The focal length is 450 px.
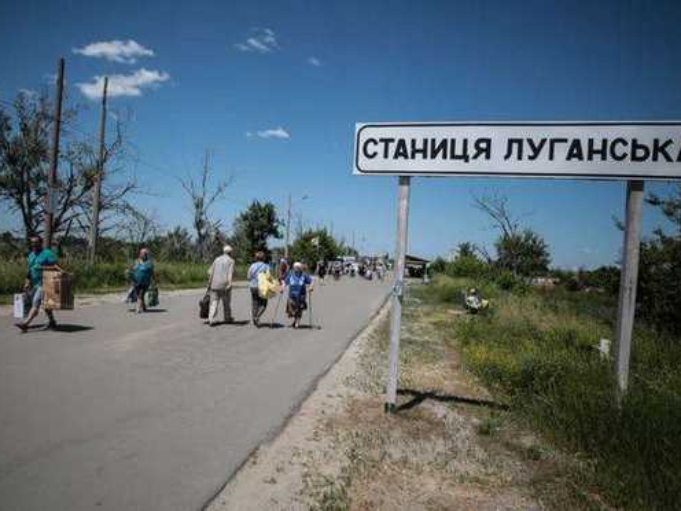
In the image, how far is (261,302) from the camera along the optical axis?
1031 centimetres

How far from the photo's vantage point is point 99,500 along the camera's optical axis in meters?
2.65

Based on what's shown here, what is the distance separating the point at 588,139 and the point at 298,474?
3.80 metres

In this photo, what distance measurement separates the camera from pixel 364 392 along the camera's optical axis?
556cm

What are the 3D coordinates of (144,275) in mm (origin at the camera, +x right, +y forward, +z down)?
(-5198, 11470, 529)

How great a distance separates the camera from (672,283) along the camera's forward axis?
15.1 metres

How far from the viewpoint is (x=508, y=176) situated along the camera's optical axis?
4416 mm

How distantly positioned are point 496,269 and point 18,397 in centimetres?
3786

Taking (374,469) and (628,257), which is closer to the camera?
(374,469)

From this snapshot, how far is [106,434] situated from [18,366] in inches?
111

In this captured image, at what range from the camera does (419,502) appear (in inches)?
119

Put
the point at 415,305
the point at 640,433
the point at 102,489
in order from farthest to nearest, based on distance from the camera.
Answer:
1. the point at 415,305
2. the point at 640,433
3. the point at 102,489

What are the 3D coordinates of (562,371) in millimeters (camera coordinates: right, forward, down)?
(2721, 5773, 1437)

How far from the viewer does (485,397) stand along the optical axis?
578cm

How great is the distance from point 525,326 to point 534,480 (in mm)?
8129

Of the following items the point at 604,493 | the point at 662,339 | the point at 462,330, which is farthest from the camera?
the point at 462,330

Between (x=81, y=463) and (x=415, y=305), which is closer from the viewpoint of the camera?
(x=81, y=463)

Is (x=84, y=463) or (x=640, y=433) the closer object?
(x=84, y=463)

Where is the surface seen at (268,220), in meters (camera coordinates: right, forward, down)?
(-10.24, 62.10, -4.90)

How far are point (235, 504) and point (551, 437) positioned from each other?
9.85 feet

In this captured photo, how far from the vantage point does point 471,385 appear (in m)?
6.40

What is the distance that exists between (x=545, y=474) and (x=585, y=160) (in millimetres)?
2708

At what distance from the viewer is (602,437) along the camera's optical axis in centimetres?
400
